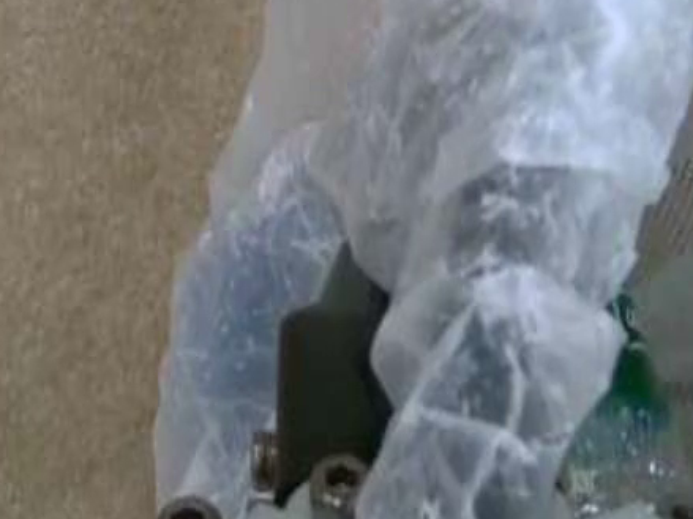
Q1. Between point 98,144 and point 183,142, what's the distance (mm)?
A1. around 40 millimetres

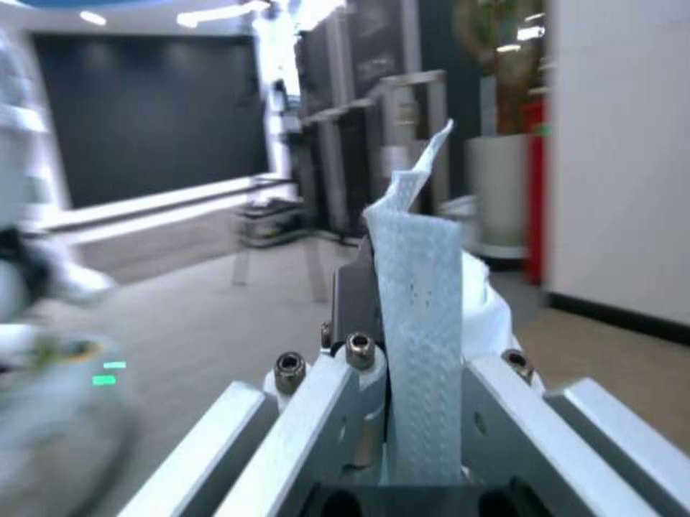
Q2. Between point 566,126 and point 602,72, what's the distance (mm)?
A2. around 148 millimetres

